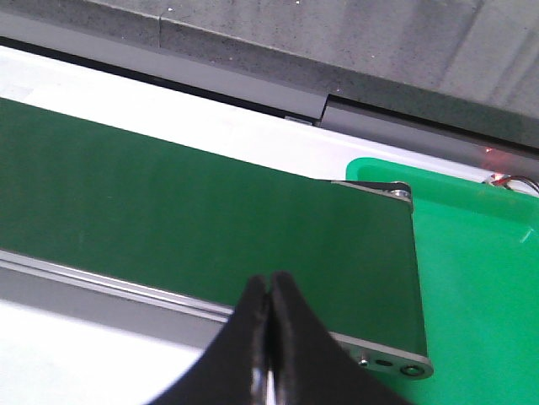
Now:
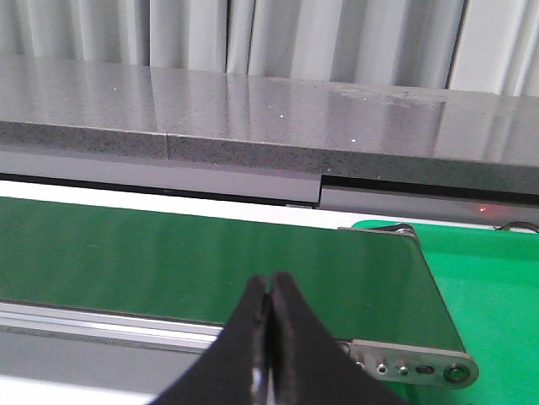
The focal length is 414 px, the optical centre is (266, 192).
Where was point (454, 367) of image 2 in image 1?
[411, 366]
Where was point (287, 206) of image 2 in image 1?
[286, 118]
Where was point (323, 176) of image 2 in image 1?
[330, 95]
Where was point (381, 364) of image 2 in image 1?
hidden
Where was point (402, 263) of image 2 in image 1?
[390, 236]
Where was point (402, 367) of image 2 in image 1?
[364, 360]
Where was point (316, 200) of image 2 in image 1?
[318, 116]
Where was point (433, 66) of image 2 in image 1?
out of view
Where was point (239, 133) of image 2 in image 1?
[244, 27]
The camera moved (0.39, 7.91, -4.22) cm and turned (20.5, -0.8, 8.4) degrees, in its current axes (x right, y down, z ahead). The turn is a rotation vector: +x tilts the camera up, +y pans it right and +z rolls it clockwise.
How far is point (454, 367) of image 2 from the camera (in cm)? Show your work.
Match in image 1: (411, 366)
Lens distortion: small
With the camera's turn undone = (411, 366) rotated by (-20.5, 0.8, -8.4) degrees = (498, 550)
Disparity in y = 550 - 367 = 183 px
Pixels from centre = 550 - 192 = 358 px
Depth = (focal length · move down - pixels from centre · move ahead) / disparity = (414 · 7.91 - 358 · (-4.22)) / 183 = (3274.74 - (-1510.76)) / 183 = 4785.5 / 183 = 26.2 cm
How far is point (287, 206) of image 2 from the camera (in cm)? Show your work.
Match in image 1: (286, 118)
Lens distortion: small
With the camera's turn undone = (286, 118) rotated by (-20.5, 0.8, -8.4) degrees = (292, 265)
Disparity in y = 265 - 206 = 59 px
Pixels from centre = 265 - 192 = 73 px
Depth = (focal length · move down - pixels from centre · move ahead) / disparity = (414 · 7.91 - 73 · (-4.22)) / 59 = (3274.74 - (-308.06)) / 59 = 3582.8 / 59 = 60.7 cm
